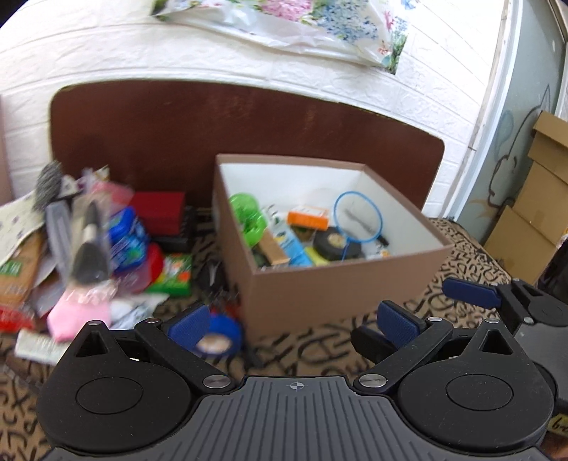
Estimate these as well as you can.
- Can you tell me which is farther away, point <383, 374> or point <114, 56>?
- point <114, 56>
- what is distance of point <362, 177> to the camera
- 0.527 m
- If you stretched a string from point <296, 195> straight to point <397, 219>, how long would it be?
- 0.196 m
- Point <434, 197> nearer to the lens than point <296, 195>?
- no
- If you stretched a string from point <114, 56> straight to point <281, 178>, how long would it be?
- 0.370 m
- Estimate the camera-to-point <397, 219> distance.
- 0.451 m
